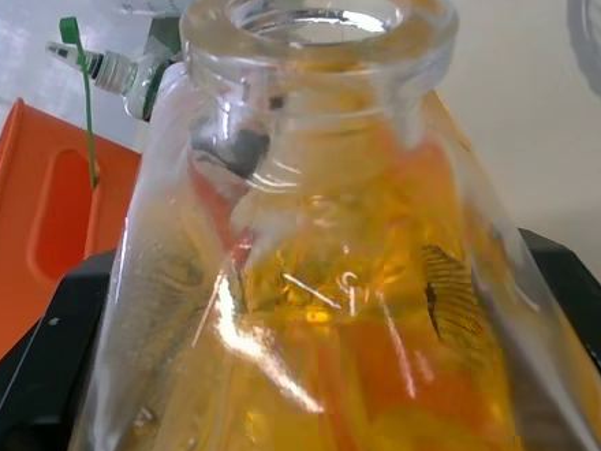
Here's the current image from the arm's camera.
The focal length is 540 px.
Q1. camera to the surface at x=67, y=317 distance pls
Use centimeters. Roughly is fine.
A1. 7 cm

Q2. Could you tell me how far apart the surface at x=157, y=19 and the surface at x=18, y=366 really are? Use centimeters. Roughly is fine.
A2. 44 cm

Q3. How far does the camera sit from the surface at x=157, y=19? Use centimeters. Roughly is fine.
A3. 45 cm

